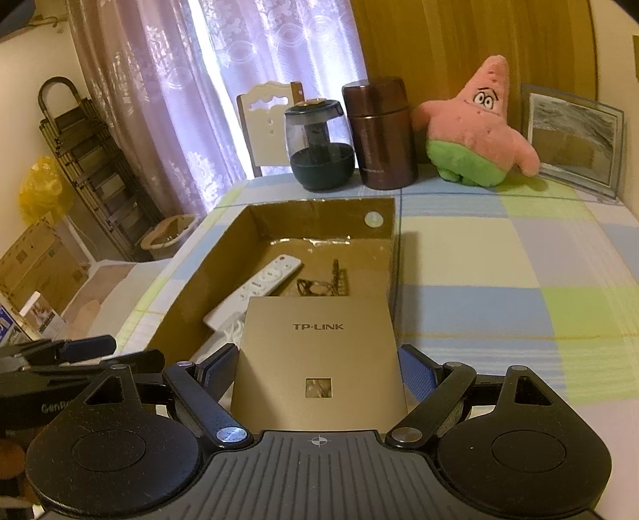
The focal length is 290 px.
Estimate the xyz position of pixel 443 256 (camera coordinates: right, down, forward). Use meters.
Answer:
(0.154, -0.024, 0.349)

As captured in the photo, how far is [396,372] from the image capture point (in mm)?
128

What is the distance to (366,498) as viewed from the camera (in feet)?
0.131

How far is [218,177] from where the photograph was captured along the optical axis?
1.642m

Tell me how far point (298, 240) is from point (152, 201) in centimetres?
197.6

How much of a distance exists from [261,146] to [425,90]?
38.11 inches

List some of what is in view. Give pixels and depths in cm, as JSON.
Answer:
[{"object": "flat gold TP-LINK box", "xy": [319, 360], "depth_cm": 13.4}, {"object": "clip", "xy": [323, 284], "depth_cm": 35.2}, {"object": "remote", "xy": [267, 280], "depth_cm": 36.2}, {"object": "cardboard box", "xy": [319, 218], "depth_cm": 41.0}]

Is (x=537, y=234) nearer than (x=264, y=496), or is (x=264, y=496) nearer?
(x=264, y=496)

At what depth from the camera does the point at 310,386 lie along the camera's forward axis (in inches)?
4.88

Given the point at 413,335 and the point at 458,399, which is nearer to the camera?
the point at 458,399

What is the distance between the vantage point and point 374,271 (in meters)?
0.357

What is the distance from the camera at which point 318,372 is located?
12.9cm

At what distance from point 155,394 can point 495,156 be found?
0.503 metres

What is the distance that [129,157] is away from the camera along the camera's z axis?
1677mm

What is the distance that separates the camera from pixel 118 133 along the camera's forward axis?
155.8 cm

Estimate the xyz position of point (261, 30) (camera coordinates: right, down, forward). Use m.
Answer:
(-0.269, -1.146, 1.026)

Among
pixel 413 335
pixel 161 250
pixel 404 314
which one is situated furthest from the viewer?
pixel 161 250

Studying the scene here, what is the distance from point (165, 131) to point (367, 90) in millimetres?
1567
